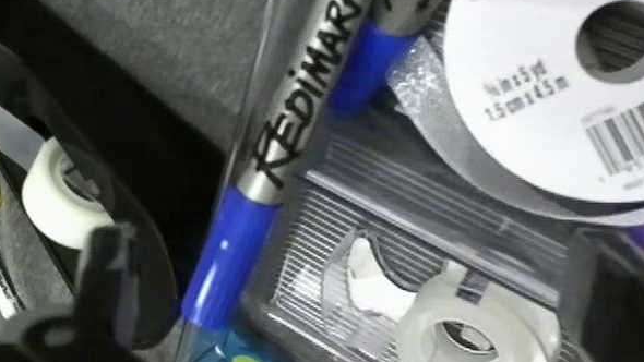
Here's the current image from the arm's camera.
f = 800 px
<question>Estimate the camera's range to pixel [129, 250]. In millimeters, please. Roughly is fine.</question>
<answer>Around 142 millimeters.</answer>
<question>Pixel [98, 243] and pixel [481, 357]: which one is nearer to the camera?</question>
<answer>Pixel [98, 243] is closest.</answer>
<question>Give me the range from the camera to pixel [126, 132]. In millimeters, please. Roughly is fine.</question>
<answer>The camera is 297 millimeters from pixel [126, 132].</answer>
